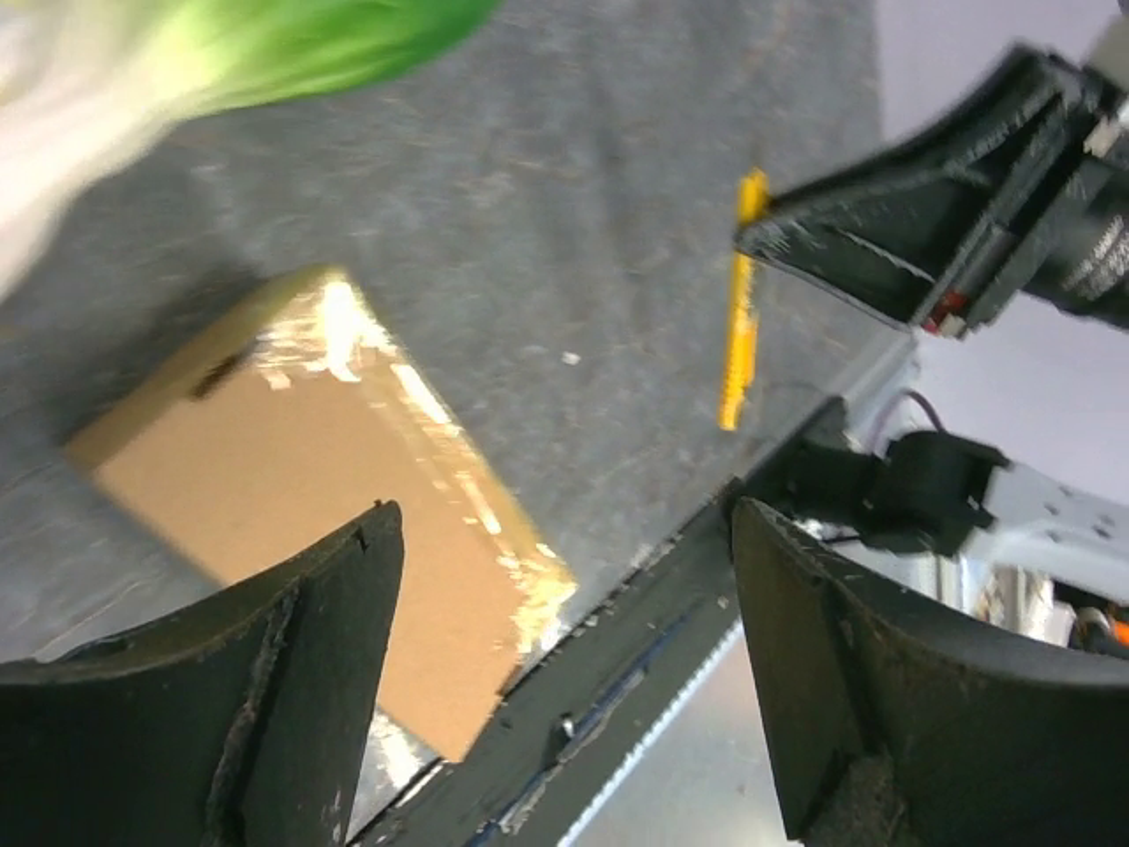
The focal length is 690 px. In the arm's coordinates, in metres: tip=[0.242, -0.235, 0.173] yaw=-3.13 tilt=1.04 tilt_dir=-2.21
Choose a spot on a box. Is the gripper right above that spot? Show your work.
Box: pixel (291, 419)
Spot straight below the gripper: (323, 461)
Offset right in the image ≈ -0.010 m
Offset up in the image ≈ 0.015 m
Image right, in the arm's axes = (cos(yaw), sin(yaw)) = (cos(-3.13), sin(-3.13)) = (-1.000, -0.012)
Image up, in the arm's axes = (-sin(yaw), cos(yaw)) = (0.012, -1.000)
Move = offset right * image right + offset up * image up = -0.010 * (-1.000, -0.012) + 0.015 * (0.012, -1.000) = (0.010, -0.015) m
Goal = tip + move = (0.242, -0.235) + (0.010, -0.015) = (0.252, -0.250) m
Distance to move = sqrt(0.010^2 + (-0.015)^2) = 0.018 m
Lined up (within 0.02 m)? 0.018 < 0.02, so yes
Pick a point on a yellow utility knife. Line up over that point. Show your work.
Yellow utility knife: pixel (738, 374)
Spot straight below the gripper: (323, 461)
Offset right in the image ≈ 0.192 m
Offset up in the image ≈ 0.023 m
Image right, in the arm's axes = (cos(yaw), sin(yaw)) = (cos(-3.13), sin(-3.13)) = (-1.000, -0.012)
Image up, in the arm's axes = (-sin(yaw), cos(yaw)) = (0.012, -1.000)
Move = offset right * image right + offset up * image up = 0.192 * (-1.000, -0.012) + 0.023 * (0.012, -1.000) = (-0.192, -0.025) m
Goal = tip + move = (0.242, -0.235) + (-0.192, -0.025) = (0.050, -0.260) m
Distance to move = sqrt((-0.192)^2 + (-0.025)^2) = 0.194 m
Lined up before moving (within 0.02 m)? 0.194 >= 0.02, so no
